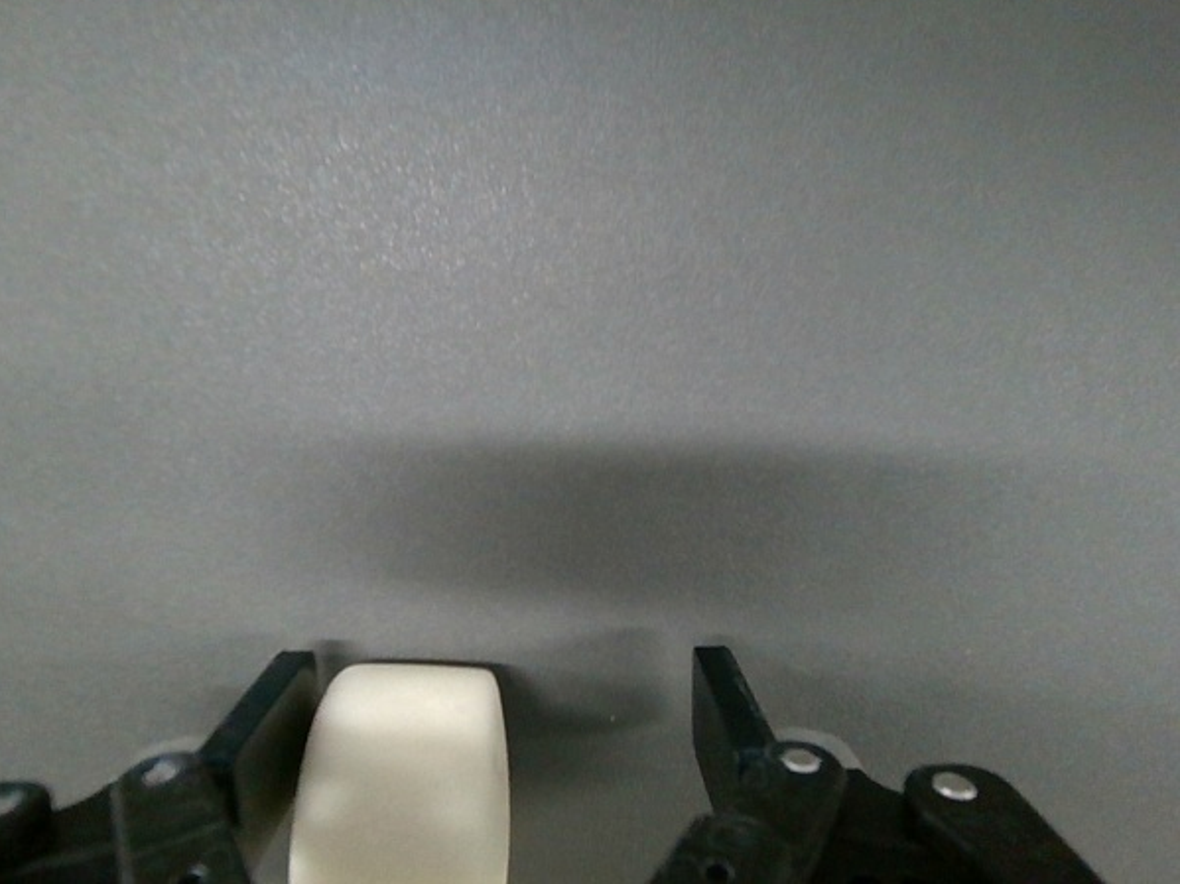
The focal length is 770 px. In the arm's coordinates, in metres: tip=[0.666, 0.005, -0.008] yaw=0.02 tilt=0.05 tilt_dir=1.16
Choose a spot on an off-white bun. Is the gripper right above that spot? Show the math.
Off-white bun: pixel (408, 766)
Going straight down, the gripper lands at: (507, 708)
Gap right in the picture ≈ -0.016 m
Gap up in the picture ≈ 0.003 m
Picture right, in the arm's axes = (cos(yaw), sin(yaw)) = (cos(0.02), sin(0.02)) = (1.000, 0.020)
Picture up, in the arm's axes = (-sin(yaw), cos(yaw)) = (-0.020, 1.000)
Move = gap right × picture right + gap up × picture up = -0.016 × (1.000, 0.020) + 0.003 × (-0.020, 1.000) = (-0.016, 0.003) m
Target = tip + move = (0.666, 0.005) + (-0.016, 0.003) = (0.650, 0.008) m
Length of the move = √((-0.016)² + 0.003²) = 0.016 m
Lined up (within 0.02 m)? 0.016 < 0.02, so yes
